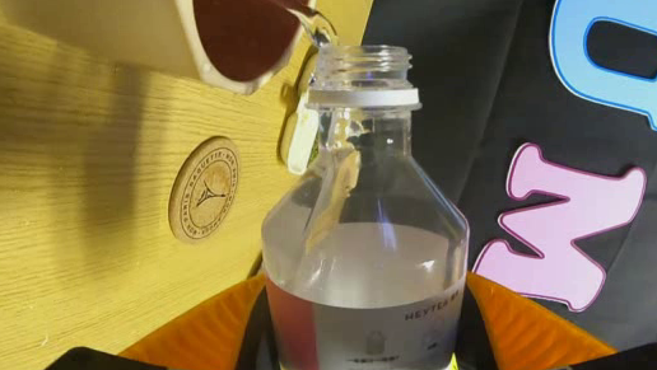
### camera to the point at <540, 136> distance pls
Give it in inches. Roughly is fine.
27 inches

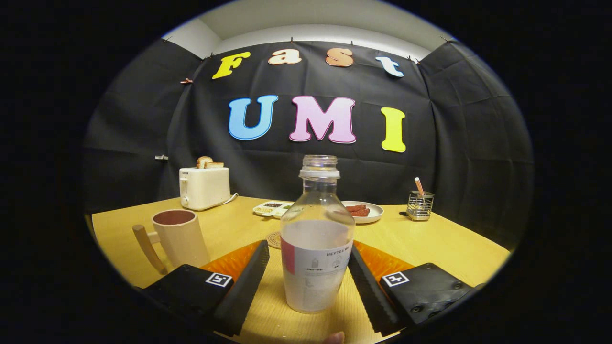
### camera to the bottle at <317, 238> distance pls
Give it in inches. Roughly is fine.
4 inches

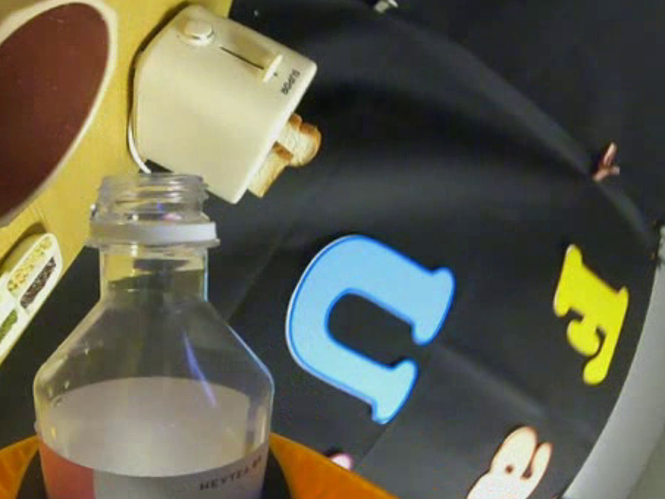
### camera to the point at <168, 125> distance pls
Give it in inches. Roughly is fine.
19 inches

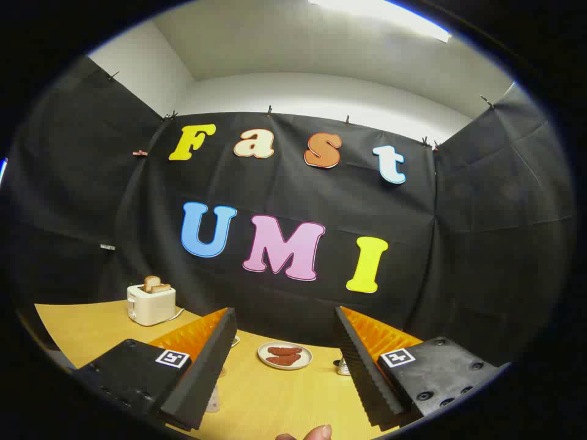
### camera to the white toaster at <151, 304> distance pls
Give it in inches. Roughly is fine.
22 inches

